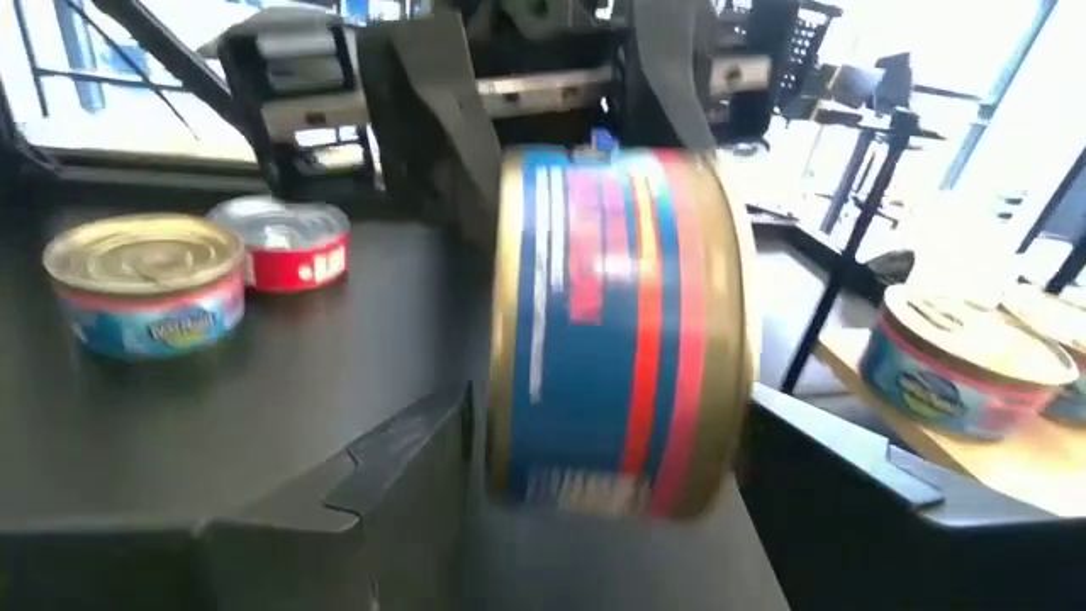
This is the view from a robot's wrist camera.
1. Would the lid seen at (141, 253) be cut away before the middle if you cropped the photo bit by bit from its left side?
yes
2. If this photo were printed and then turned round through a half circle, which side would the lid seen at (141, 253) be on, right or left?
right
